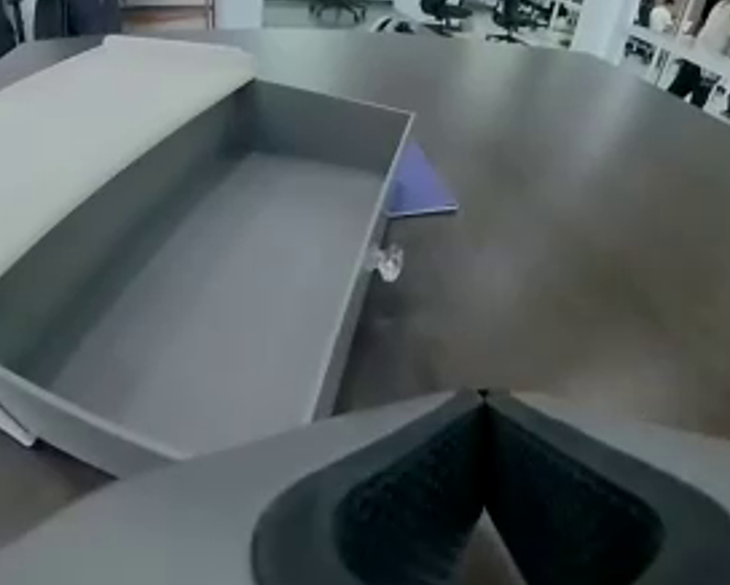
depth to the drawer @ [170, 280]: 21.7 centimeters.
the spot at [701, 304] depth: 22.1 centimeters.
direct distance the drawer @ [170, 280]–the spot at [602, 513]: 21.5 centimeters.
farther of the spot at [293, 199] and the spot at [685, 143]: The spot at [685, 143].
